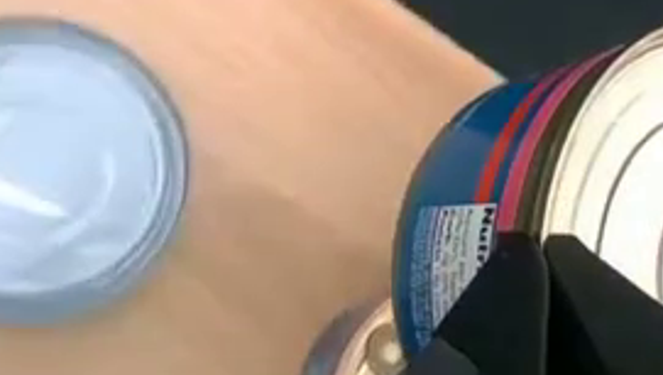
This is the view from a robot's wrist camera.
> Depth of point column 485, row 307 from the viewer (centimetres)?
8.0 cm from the camera.
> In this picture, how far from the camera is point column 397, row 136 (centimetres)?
Somewhere near 31.1 cm.
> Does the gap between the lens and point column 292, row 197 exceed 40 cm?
No.
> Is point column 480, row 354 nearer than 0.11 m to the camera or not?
Yes.
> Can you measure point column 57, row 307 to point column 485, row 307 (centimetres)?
Around 18.6 cm, point to point.
